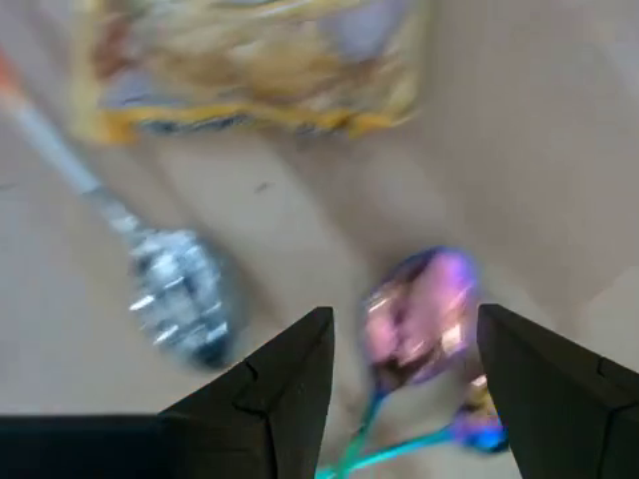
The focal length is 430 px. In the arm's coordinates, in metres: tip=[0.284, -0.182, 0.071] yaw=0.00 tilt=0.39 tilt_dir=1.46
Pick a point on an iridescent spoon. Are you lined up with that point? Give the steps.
Iridescent spoon: pixel (420, 319)
Going straight down, the gripper lands at: (382, 298)
Gap right in the image: about 0.014 m
Gap up in the image: about -0.008 m
Image right, in the arm's axes = (cos(yaw), sin(yaw)) = (cos(0.00), sin(0.00)) = (1.000, 0.000)
Image up, in the arm's axes = (-sin(yaw), cos(yaw)) = (0.000, 1.000)
Move = gap right * image right + gap up * image up = 0.014 * (1.000, 0.000) + (-0.008) * (0.000, 1.000) = (0.014, -0.008) m
Target = tip + move = (0.284, -0.182) + (0.014, -0.008) = (0.298, -0.190) m
Length of the move = sqrt(0.014^2 + (-0.008)^2) = 0.016 m
Lined up (within 0.02 m)? 0.016 < 0.02, so yes
